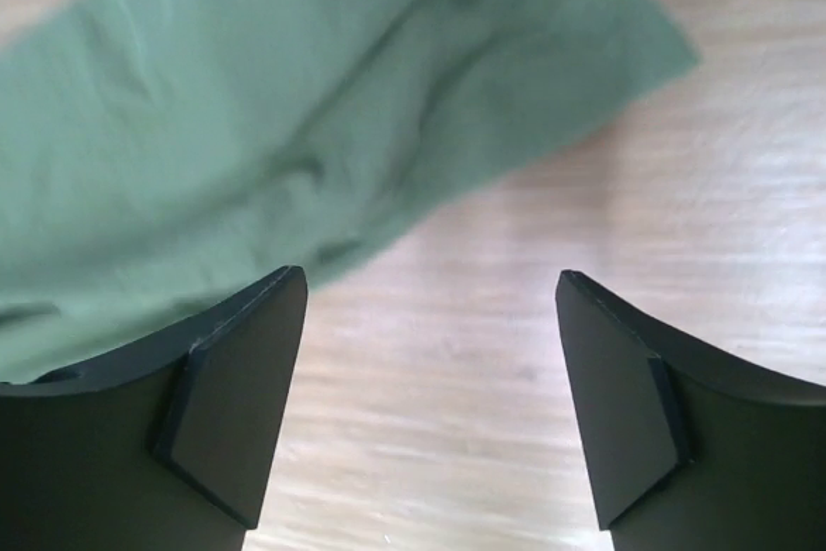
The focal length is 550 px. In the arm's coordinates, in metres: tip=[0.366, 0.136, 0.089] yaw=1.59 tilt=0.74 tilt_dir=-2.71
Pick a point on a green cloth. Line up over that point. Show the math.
Green cloth: at (333, 51)
Where the gripper would land: (495, 221)
Error right in the picture ≈ -0.063 m
Error up in the picture ≈ 0.064 m
Picture right, in the arm's axes = (cos(yaw), sin(yaw)) = (cos(1.59), sin(1.59)) = (-0.019, 1.000)
Picture up, in the arm's axes = (-sin(yaw), cos(yaw)) = (-1.000, -0.019)
Move = error right * picture right + error up * picture up = -0.063 * (-0.019, 1.000) + 0.064 * (-1.000, -0.019) = (-0.063, -0.064) m
New position = tip + move = (0.366, 0.136) + (-0.063, -0.064) = (0.303, 0.072) m
Distance to move = sqrt((-0.063)^2 + (-0.064)^2) = 0.090 m
Lined up to begin with (within 0.02 m)? 0.090 >= 0.02, so no
